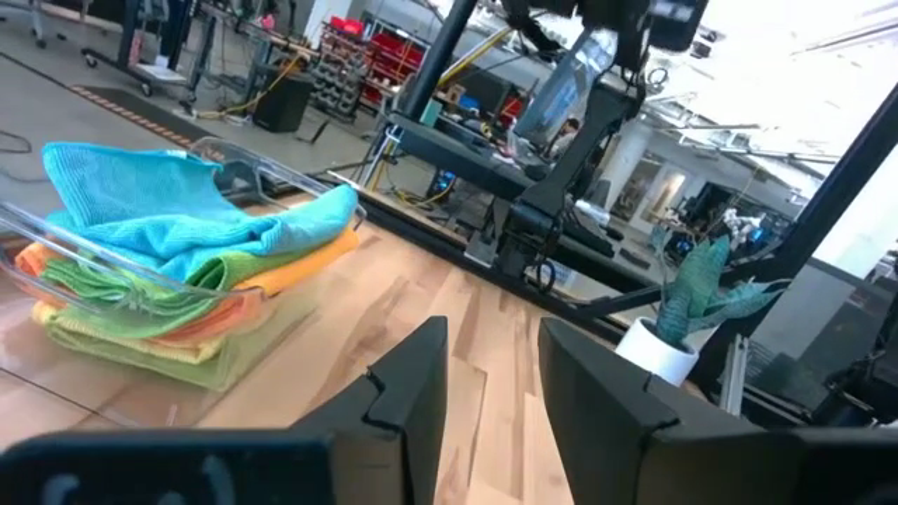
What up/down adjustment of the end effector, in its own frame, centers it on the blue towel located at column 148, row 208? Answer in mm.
23 down

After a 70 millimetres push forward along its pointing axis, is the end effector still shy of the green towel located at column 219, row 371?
yes

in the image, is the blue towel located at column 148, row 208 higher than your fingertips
yes

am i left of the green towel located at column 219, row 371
no

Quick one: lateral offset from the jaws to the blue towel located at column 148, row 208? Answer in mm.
232 left

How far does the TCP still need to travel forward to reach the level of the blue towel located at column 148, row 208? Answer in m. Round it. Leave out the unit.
0.22

